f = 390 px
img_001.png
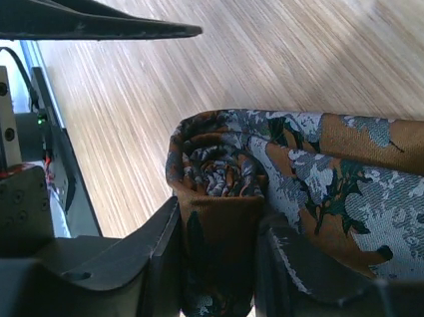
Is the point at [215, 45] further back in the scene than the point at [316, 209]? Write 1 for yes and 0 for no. 1
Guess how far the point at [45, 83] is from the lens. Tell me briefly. Roughly 51.3 centimetres.
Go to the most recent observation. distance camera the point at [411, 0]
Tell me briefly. Roughly 9.9 centimetres from the viewpoint.
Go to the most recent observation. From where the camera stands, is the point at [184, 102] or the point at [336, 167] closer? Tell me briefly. The point at [336, 167].
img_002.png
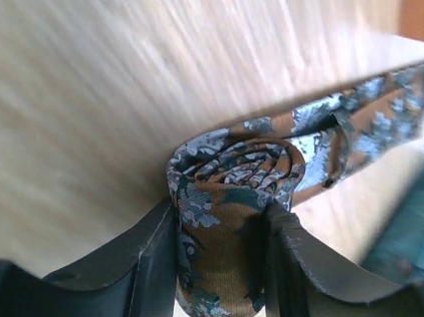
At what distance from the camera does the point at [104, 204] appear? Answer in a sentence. The point at [104, 204] sits about 13.1 centimetres away.
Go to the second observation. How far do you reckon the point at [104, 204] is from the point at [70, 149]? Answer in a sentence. It comes to 2.5 centimetres.
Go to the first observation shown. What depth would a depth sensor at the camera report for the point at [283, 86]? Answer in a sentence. The point at [283, 86] sits about 14.4 centimetres away.
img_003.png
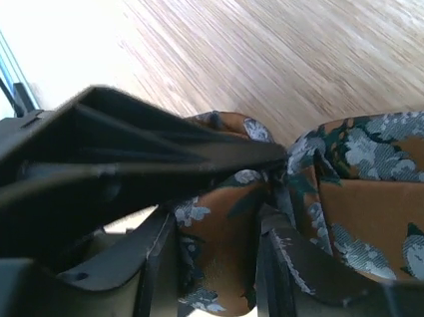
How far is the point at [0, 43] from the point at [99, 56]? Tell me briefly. Close to 39.3 centimetres.
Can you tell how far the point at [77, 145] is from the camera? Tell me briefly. Depth: 13.3 centimetres.
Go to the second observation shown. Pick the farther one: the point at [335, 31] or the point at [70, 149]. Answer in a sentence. That's the point at [335, 31].
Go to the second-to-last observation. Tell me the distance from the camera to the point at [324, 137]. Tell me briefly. Somewhere near 21.0 centimetres.
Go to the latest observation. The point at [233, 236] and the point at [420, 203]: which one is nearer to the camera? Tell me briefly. the point at [420, 203]
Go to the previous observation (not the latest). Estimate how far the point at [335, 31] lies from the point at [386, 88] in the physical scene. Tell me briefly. Around 9.9 centimetres.
